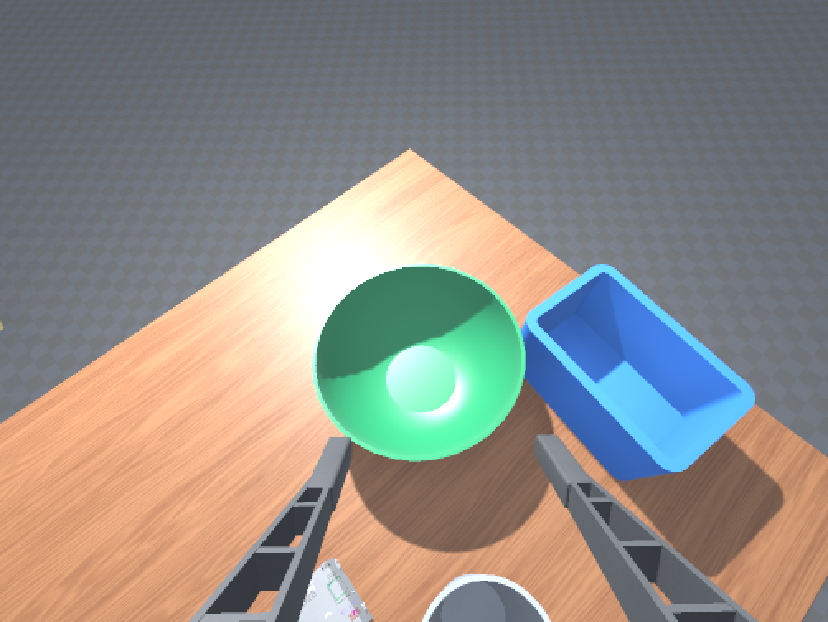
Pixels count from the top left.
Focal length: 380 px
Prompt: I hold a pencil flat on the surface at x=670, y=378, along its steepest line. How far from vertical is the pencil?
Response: about 0 degrees

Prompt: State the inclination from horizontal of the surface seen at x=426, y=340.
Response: about 13 degrees

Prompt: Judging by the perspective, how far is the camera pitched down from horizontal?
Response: about 60 degrees

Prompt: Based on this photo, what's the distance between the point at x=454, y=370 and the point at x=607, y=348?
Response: about 146 millimeters

